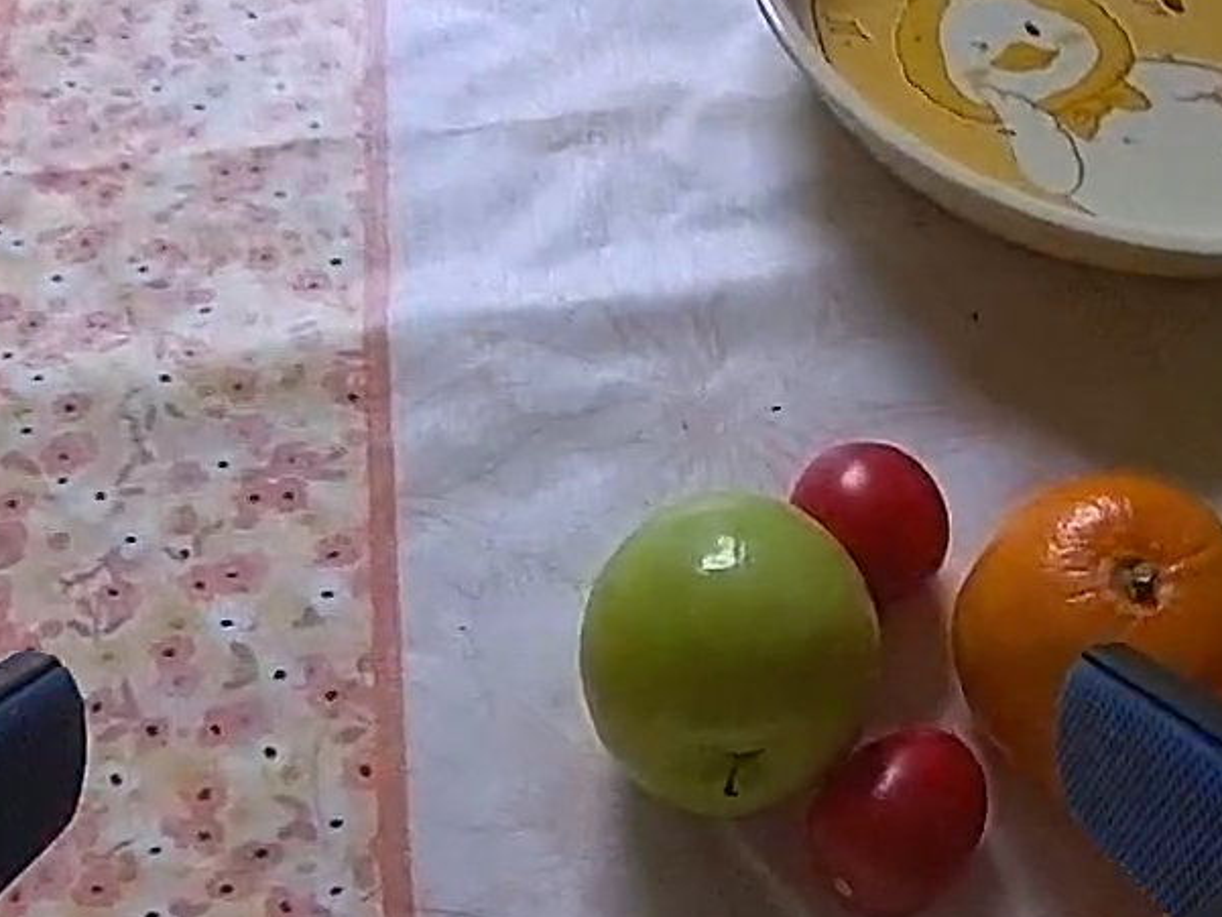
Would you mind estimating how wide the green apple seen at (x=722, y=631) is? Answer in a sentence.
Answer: The physical width of the green apple seen at (x=722, y=631) comes out to 5.3 cm.
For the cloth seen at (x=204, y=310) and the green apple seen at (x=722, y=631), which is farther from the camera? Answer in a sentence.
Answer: Of the pair the cloth seen at (x=204, y=310) and the green apple seen at (x=722, y=631), the one farther out is the cloth.
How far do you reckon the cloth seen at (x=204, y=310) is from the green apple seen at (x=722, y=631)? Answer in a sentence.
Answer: The distance of the cloth seen at (x=204, y=310) from the green apple seen at (x=722, y=631) is about 15.7 cm.
